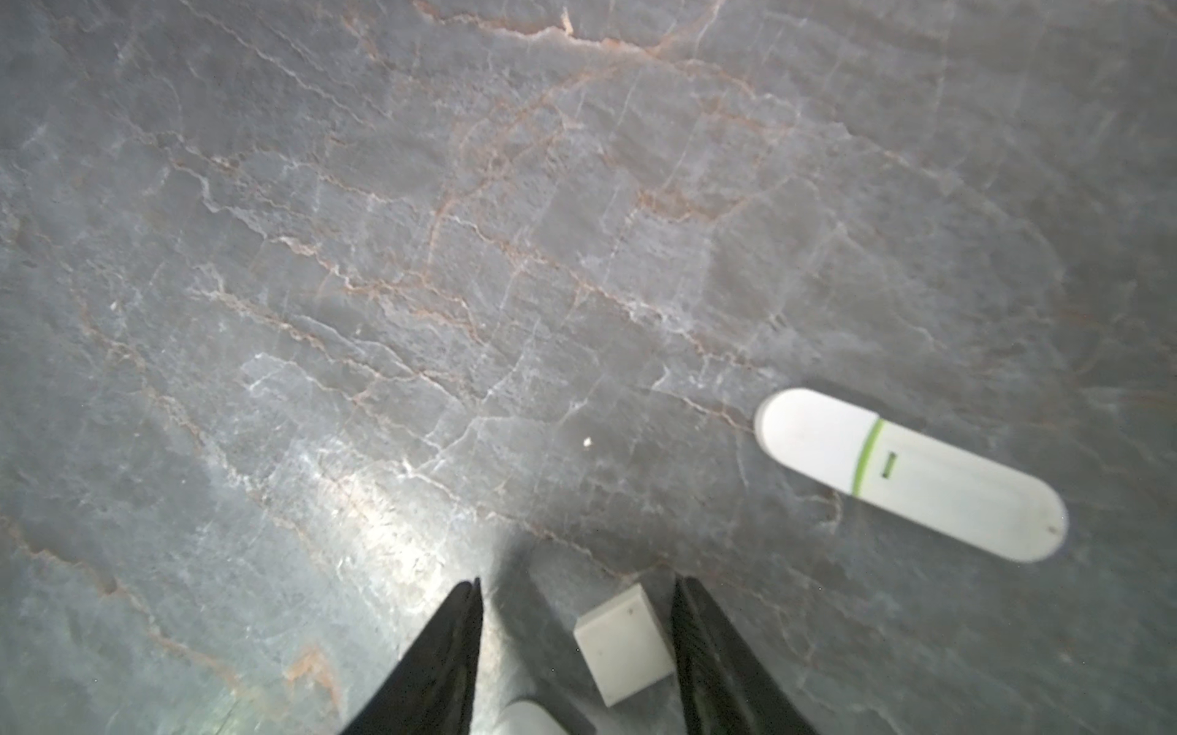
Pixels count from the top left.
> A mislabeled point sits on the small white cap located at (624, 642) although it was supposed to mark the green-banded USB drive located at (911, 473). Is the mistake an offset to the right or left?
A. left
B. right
A.
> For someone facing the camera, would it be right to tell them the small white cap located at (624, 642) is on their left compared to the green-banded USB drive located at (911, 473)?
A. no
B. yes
A.
